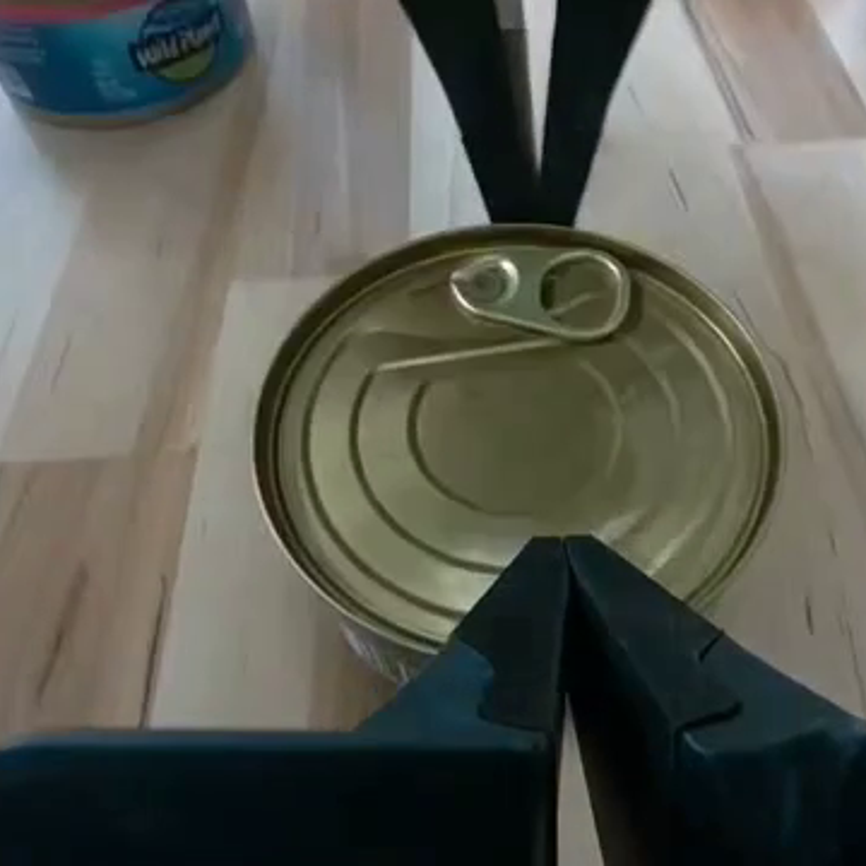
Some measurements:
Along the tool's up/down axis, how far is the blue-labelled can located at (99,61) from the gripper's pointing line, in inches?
3.2 inches up

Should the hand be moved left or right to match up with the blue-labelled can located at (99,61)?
left

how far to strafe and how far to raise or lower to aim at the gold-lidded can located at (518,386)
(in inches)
0.3 inches to the left / 0.7 inches up

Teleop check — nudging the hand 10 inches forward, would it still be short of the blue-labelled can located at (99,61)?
no

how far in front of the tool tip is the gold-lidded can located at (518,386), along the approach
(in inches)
roughly 1.2 inches

